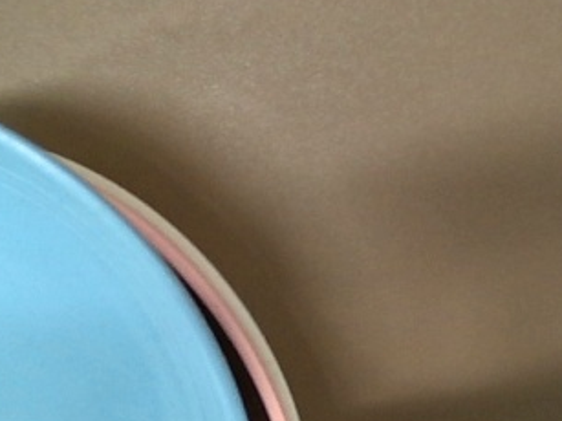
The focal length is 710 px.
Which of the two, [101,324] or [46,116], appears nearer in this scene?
[101,324]

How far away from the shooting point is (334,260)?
188 millimetres

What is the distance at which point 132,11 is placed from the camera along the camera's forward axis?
0.630ft

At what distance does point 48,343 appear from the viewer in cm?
17.6

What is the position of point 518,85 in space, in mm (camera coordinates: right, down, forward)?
(58, -31, 174)

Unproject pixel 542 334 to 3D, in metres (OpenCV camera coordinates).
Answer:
(0.067, 0.032, 0.178)

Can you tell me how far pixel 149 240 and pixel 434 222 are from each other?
0.241 ft

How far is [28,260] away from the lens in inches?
6.80

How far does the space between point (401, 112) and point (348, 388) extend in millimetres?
75

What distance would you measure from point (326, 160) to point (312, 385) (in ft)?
0.203

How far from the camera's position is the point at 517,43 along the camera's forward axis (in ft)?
0.566

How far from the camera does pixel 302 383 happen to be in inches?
7.64

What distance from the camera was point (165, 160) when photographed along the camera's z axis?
0.642 feet

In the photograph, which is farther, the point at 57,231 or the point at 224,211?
the point at 224,211

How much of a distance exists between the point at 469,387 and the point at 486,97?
7.5 centimetres

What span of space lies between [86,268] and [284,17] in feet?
0.262

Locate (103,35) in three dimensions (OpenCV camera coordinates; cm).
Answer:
(-4.8, -4.7, 19.5)

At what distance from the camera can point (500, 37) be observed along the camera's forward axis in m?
0.173

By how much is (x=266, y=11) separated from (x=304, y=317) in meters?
0.081

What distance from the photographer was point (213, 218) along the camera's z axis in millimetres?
194

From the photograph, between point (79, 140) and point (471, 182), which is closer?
point (471, 182)
